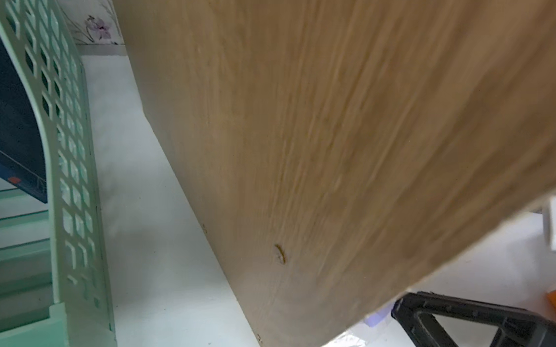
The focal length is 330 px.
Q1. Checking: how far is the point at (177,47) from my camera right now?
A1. The depth is 160 millimeters.

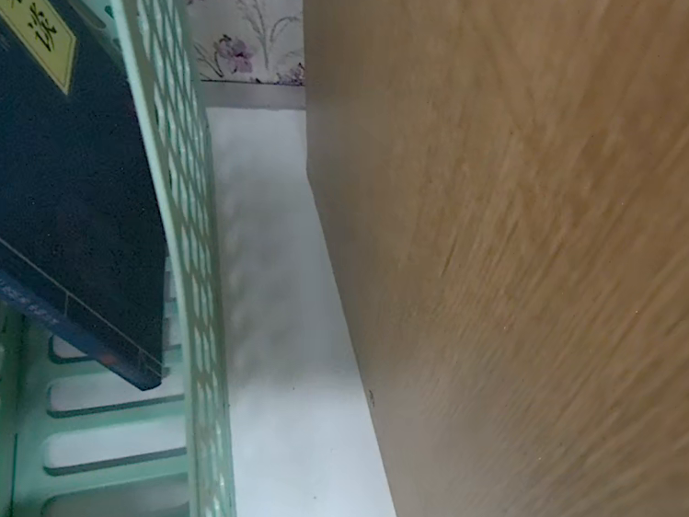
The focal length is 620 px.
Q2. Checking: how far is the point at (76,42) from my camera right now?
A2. The depth is 298 millimeters.

